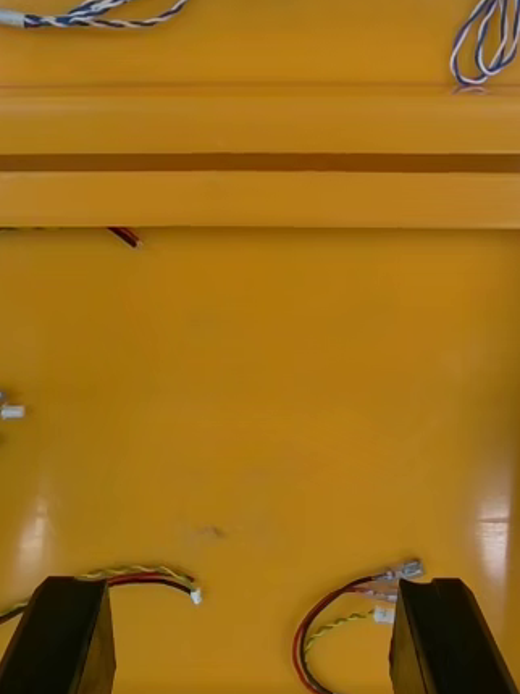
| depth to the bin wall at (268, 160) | 16.8 cm. |
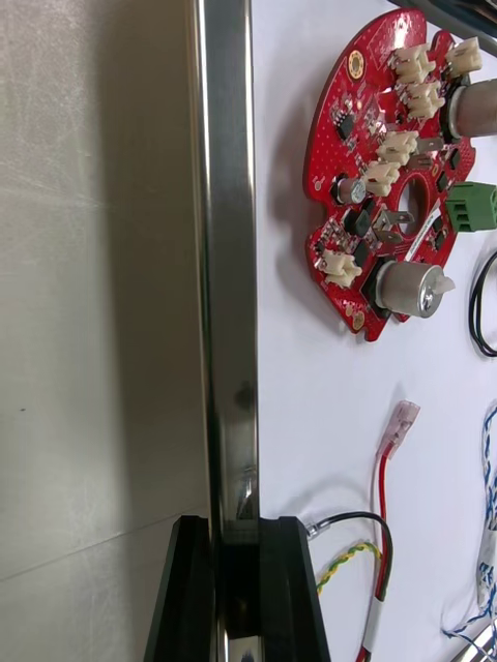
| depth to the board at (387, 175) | 11.5 cm. |
